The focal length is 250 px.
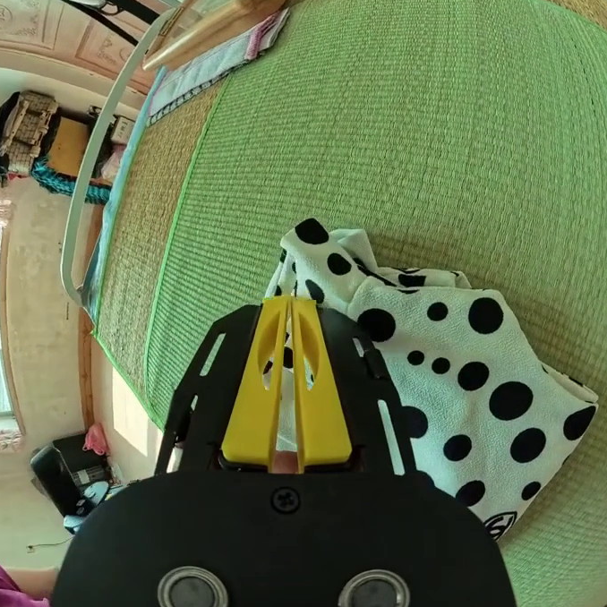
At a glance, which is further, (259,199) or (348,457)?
(259,199)

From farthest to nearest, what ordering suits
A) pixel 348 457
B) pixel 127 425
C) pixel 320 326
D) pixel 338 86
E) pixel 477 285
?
pixel 127 425
pixel 338 86
pixel 477 285
pixel 320 326
pixel 348 457

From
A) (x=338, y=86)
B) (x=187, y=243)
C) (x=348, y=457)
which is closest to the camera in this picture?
(x=348, y=457)

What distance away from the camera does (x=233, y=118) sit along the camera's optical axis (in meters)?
0.254

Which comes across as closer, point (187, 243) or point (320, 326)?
point (320, 326)

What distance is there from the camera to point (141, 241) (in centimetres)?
35.3

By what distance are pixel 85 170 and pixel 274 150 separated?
21.43 inches

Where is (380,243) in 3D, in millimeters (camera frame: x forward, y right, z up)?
(176, 57, 44)

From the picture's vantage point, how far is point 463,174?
14.2 cm

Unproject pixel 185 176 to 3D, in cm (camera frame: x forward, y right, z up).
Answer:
(29.3, -15.8, 17.5)

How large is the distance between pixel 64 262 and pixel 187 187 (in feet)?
1.493

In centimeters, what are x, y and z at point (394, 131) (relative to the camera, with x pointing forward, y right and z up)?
(16.5, 7.4, 13.6)

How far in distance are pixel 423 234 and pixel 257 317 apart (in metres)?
0.129

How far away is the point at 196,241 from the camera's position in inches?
10.82

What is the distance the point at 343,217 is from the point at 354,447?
6.58 inches

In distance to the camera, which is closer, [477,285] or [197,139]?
[477,285]

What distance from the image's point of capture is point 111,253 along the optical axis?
0.420 m

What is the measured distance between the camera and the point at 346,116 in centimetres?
18.5

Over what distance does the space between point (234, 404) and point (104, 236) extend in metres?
0.604

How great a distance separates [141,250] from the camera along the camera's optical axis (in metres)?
0.350

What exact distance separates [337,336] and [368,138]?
172 millimetres

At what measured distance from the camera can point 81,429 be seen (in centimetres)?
221.2

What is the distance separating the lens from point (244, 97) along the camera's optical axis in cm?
24.6
